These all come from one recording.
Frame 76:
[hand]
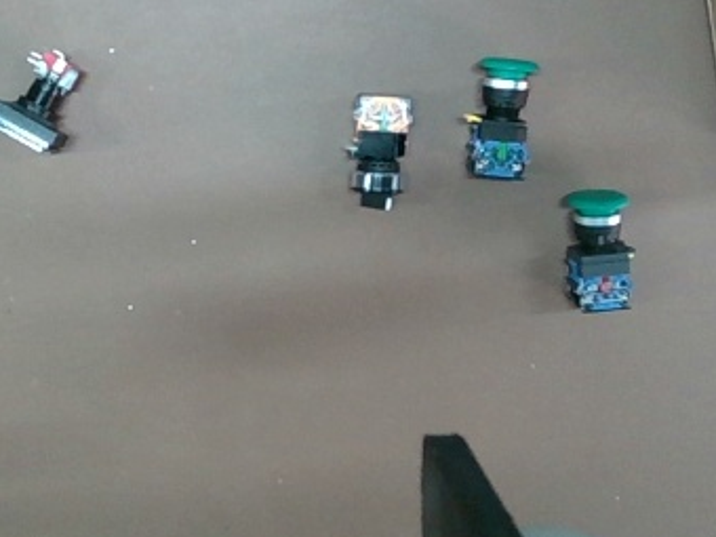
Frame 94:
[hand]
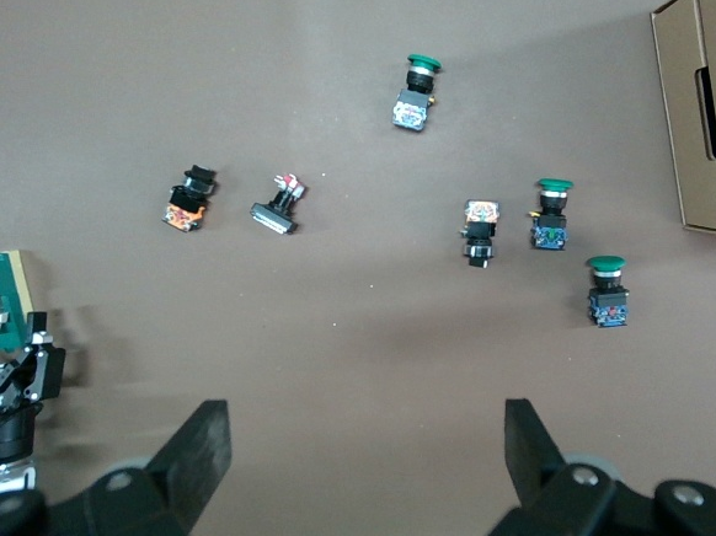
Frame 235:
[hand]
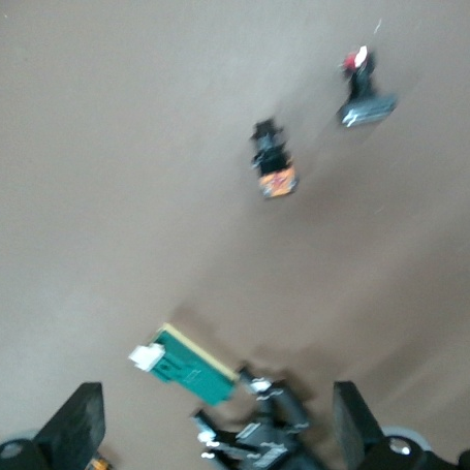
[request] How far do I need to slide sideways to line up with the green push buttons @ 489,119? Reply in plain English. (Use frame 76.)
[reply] With respect to the gripper tips, the lateral displacement of the green push buttons @ 489,119 is 181 millimetres right.
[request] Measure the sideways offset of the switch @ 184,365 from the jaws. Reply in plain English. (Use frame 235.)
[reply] The horizontal offset in the image from the tool tip to the switch @ 184,365 is 58 millimetres left.
